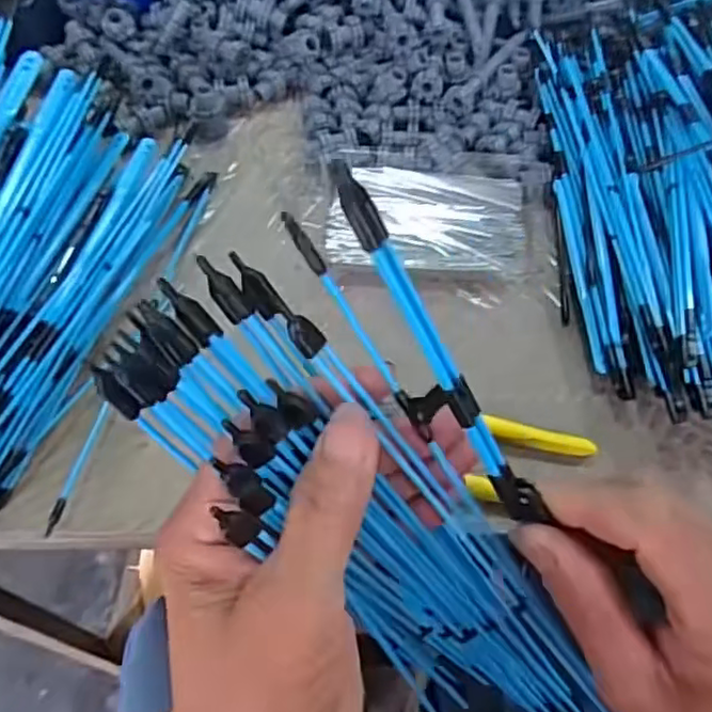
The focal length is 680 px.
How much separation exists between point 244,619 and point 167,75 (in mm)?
455

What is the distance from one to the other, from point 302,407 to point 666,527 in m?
0.108

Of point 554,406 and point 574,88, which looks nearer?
point 554,406

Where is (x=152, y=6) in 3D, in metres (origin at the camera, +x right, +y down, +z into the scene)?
(-0.159, -0.273, 0.534)

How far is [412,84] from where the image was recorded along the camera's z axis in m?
0.493

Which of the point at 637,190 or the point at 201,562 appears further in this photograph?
the point at 637,190

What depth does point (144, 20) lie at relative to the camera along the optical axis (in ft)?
1.760

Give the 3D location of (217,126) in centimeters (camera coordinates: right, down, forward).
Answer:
(-10.2, -17.0, 50.5)

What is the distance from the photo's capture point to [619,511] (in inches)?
7.70

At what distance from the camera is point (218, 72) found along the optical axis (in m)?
0.518

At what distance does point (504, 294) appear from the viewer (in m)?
0.432

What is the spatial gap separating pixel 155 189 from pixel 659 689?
15.08 inches

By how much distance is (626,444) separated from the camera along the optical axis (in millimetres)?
375

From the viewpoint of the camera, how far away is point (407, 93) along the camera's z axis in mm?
498

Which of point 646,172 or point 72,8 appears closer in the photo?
point 646,172

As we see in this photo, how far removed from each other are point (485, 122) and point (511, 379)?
20.6 centimetres

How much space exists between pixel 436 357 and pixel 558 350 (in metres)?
0.244

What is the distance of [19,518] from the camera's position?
1.221 ft

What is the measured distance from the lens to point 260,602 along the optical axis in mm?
178

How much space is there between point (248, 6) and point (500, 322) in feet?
1.023

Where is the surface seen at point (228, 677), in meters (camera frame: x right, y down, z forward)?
(-0.033, 0.083, 0.178)

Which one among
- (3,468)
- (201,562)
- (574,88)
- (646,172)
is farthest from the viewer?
(574,88)

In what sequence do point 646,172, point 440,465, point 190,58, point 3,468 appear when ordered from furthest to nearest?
point 190,58 > point 646,172 > point 3,468 > point 440,465
